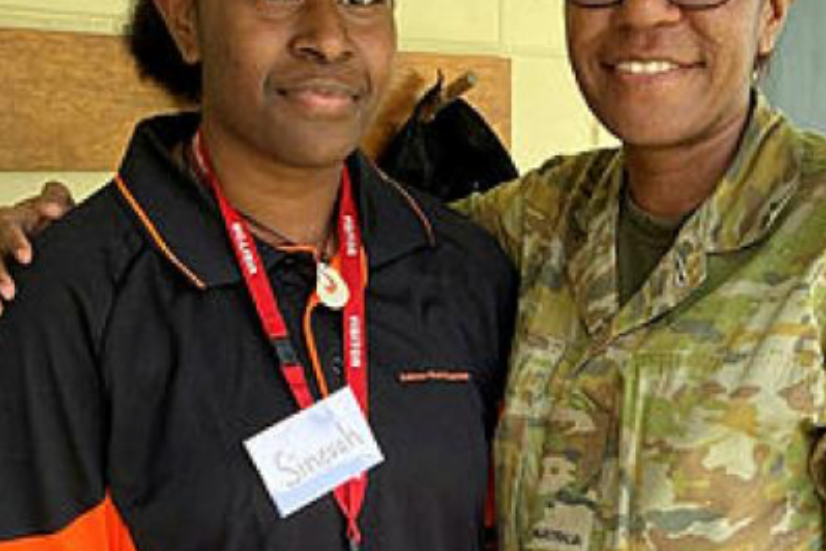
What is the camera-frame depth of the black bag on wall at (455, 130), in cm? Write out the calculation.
Edges: (439, 74), (492, 188)
Physical span parallel to the image plane ~ 21.1 cm
Span in the image = sqrt((492 - 439)**2 + (188 - 74)**2) = 126 px
Focal length ~ 910 px
Distance = focal length * physical span / span in the image = 910 * 21.1 / 126 = 152.4 cm
